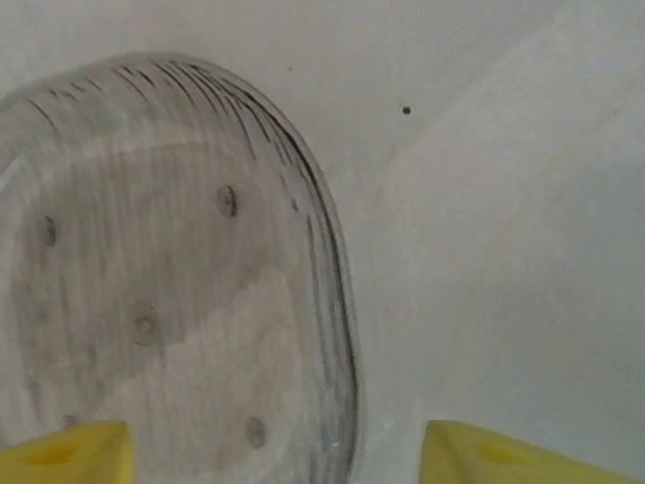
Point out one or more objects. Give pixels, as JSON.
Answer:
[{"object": "grey clear plate", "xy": [137, 319]}]

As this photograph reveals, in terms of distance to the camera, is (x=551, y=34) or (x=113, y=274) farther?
(x=113, y=274)

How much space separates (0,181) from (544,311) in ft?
0.56

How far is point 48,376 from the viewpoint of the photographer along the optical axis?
20.8 centimetres

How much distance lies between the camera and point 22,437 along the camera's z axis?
214 mm

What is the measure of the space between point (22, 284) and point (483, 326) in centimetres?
14.6

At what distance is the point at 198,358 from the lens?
0.19 metres

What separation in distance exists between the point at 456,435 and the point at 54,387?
16.0cm

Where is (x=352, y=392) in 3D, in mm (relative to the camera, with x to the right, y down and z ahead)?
(7, 38, 171)

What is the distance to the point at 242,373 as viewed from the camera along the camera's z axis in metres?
0.18

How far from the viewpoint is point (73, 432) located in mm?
84

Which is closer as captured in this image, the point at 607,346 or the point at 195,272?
the point at 607,346

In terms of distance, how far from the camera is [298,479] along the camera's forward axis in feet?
0.58

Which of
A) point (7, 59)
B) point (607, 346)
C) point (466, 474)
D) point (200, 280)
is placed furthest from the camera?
point (7, 59)

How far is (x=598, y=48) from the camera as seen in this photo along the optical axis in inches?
5.78

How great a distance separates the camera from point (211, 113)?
0.18m

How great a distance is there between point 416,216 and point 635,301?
0.05 m

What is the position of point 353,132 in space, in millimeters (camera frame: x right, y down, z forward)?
(8, -28, 168)
